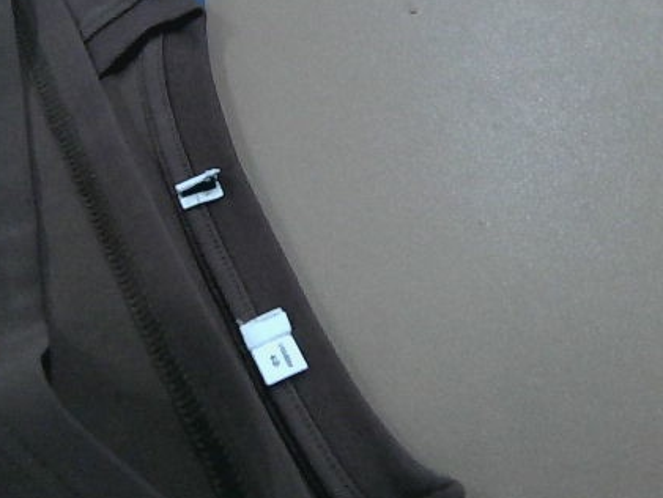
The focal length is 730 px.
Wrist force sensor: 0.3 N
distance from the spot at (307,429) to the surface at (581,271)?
Somewhere around 8.6 cm.

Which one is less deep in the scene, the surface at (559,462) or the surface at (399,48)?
The surface at (559,462), by the look of it.

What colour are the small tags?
White

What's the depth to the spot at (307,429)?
Somewhere near 19.1 cm.

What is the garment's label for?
It gives information about the garment, such as its size or brand.

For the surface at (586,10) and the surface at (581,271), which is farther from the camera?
The surface at (586,10) is the farther one.

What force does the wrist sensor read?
The wrist force sensor reads 0.3 N.

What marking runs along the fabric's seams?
Stitching

